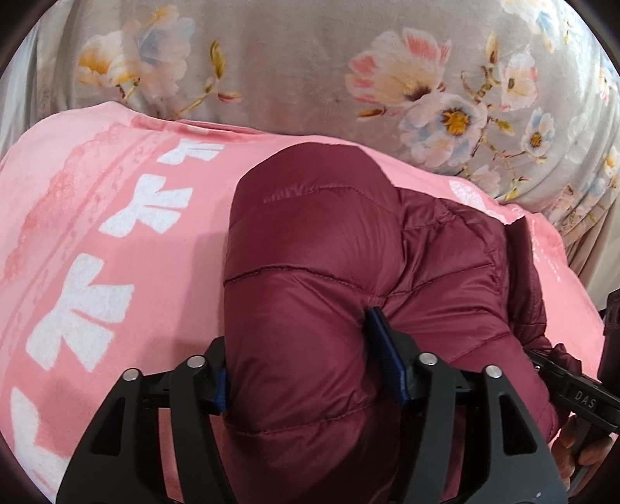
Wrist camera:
which is deeper the maroon quilted puffer jacket at pixel (318, 248) or the grey floral sheet at pixel (310, 70)
=> grey floral sheet
Compute the depth of the pink blanket at pixel (116, 202) in camera coordinates. I need it in centimeters.
=> 21.1
How far from the camera would you say point (352, 443) is (centimeters)?
=> 6.8
Need depth of point (341, 193) from the camera. I need it in centimeters.
=> 13.3
What depth would a depth sensor at the camera report for point (205, 271) (centimeters)?
=> 18.8
Which is at less depth: point (504, 177) or point (426, 187)?
=> point (426, 187)
